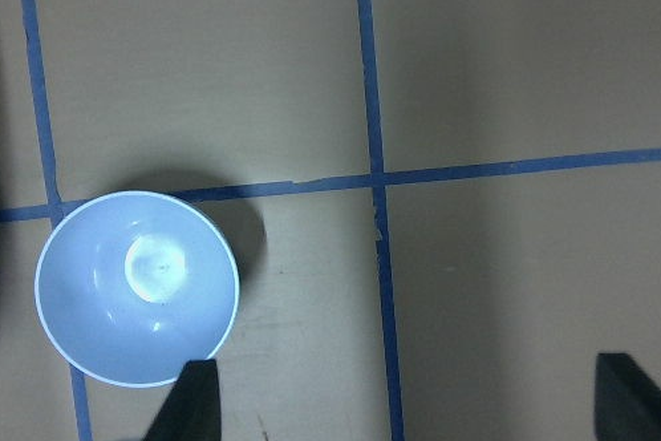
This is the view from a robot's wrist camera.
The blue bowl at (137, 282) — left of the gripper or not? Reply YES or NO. YES.
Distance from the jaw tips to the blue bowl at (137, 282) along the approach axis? 30.1cm.
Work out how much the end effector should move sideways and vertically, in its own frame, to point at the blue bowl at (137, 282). 18.1cm to the left, 7.9cm down.
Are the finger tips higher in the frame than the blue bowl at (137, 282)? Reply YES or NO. NO.
